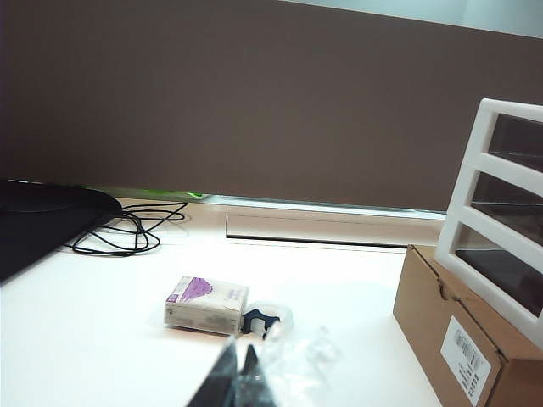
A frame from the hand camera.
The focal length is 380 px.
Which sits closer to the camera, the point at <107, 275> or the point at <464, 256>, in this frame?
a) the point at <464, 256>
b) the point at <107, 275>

a

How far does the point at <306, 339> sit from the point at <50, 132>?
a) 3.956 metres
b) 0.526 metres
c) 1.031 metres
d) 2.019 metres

b

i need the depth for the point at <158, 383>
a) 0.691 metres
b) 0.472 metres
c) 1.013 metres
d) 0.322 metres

d

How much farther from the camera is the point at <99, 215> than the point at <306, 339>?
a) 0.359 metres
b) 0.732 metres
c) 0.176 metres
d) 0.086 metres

c

